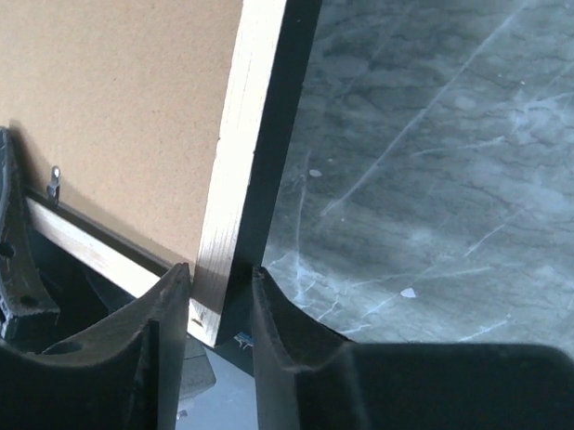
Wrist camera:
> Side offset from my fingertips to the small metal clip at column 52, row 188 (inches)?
Left by 3.6 inches.
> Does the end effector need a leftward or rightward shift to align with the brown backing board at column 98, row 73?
Left.
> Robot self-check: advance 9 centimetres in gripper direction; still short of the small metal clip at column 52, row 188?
No.
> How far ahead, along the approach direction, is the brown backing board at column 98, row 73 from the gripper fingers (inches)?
About 3.3 inches.
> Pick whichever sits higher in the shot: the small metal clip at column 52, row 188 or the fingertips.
The small metal clip at column 52, row 188.
